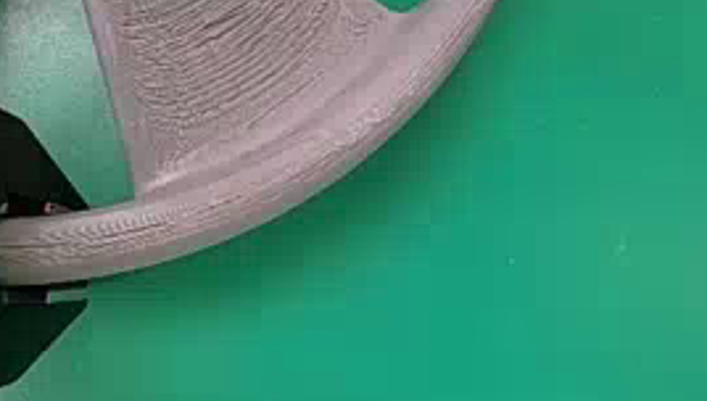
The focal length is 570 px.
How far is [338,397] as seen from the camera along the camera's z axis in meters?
0.219

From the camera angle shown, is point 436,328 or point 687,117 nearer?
point 436,328

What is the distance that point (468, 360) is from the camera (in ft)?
0.758

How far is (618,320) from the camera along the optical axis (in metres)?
0.245

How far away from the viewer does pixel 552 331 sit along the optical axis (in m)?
0.239

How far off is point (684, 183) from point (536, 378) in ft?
0.348

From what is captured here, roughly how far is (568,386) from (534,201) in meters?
0.079

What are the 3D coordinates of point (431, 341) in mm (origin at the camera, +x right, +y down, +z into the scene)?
(31, 57, 228)

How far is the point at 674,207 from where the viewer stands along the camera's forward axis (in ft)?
0.830

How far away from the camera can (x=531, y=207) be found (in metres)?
0.239

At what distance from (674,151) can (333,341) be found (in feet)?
0.546

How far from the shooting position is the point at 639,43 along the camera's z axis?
0.253 meters

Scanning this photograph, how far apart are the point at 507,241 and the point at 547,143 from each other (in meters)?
0.044

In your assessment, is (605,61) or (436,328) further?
(605,61)

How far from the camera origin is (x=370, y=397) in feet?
0.728

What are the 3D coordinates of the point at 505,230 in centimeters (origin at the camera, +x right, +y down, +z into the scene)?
(6.1, 1.3, 23.7)

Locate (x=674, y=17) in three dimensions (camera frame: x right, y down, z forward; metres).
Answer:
(0.135, -0.077, 0.257)

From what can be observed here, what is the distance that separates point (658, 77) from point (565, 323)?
0.111 metres

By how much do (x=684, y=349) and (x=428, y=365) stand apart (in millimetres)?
116

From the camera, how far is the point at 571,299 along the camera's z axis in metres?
0.241
